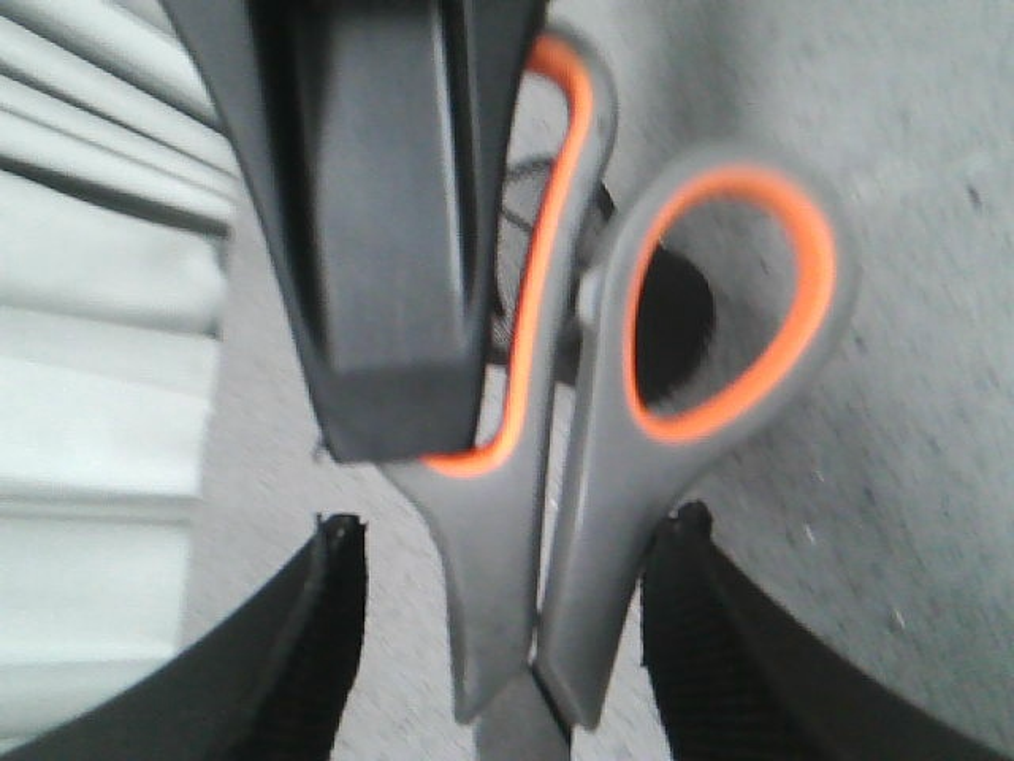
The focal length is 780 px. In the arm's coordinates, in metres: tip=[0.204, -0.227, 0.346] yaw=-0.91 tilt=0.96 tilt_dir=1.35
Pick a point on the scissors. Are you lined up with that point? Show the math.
Scissors: at (634, 444)
Where the gripper would land if lowered vertically: (505, 571)
Gap right in the picture ~ 0.023 m
Gap up in the picture ~ 0.016 m
Picture right, in the arm's axes = (cos(yaw), sin(yaw)) = (cos(-0.91), sin(-0.91)) = (0.614, -0.790)
Picture up, in the arm's axes = (-sin(yaw), cos(yaw)) = (0.790, 0.614)
Move = gap right * picture right + gap up * picture up = 0.023 * (0.614, -0.790) + 0.016 * (0.790, 0.614) = (0.027, -0.008) m
Target = tip + move = (0.204, -0.227) + (0.027, -0.008) = (0.231, -0.235) m
Length of the move = sqrt(0.027**2 + (-0.008)**2) = 0.028 m
Lined up (within 0.02 m)? 0.028 >= 0.02, so no
